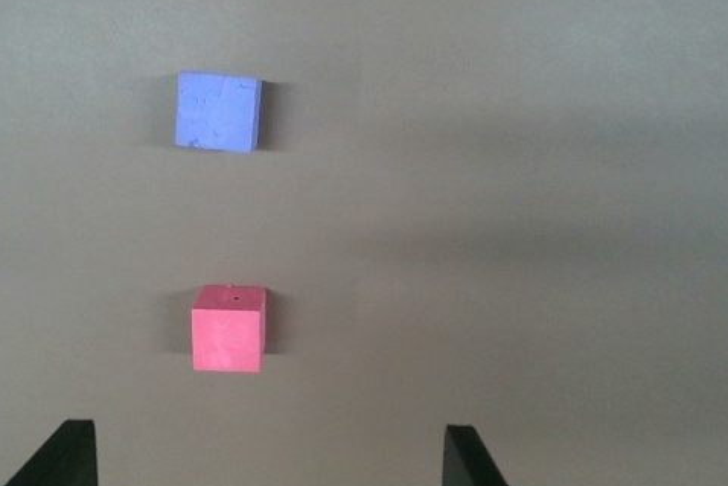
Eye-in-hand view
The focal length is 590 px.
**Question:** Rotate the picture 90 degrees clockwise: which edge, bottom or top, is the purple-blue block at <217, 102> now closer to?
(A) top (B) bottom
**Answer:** (A)

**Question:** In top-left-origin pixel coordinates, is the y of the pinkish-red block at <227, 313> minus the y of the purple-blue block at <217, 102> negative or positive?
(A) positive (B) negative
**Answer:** (A)

